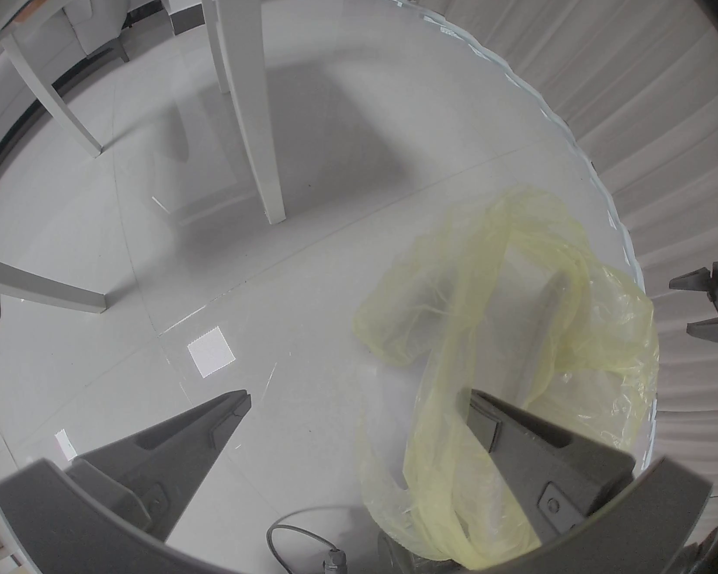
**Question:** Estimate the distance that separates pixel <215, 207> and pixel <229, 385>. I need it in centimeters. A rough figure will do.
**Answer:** 27

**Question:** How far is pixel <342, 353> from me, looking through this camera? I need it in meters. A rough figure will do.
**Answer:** 0.31

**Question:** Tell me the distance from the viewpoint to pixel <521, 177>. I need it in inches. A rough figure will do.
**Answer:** 19

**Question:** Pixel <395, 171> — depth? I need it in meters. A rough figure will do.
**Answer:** 0.39

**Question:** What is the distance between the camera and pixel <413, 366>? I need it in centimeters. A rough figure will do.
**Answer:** 33

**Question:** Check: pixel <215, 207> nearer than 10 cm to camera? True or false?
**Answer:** False.

